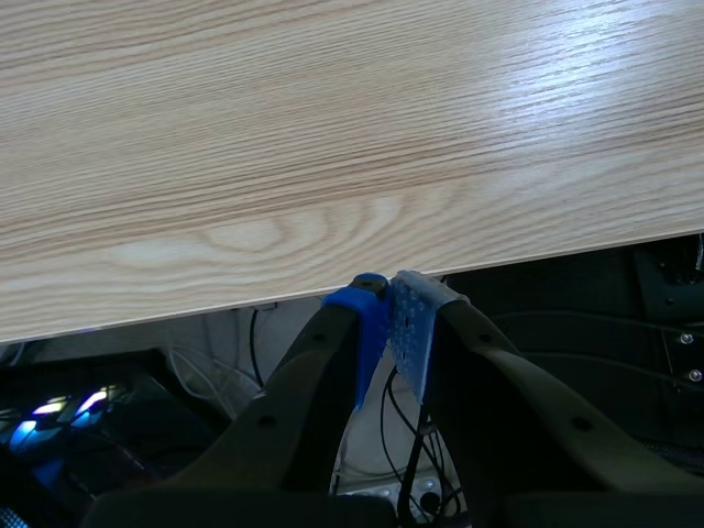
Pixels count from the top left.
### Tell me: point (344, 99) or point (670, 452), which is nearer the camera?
Point (344, 99)

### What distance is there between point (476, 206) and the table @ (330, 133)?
About 2.7 in

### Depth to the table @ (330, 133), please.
About 7.4 in

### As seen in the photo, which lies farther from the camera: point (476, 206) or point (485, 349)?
Point (476, 206)

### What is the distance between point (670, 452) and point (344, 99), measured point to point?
About 14.0 in

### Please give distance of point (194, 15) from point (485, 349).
About 8.1 in

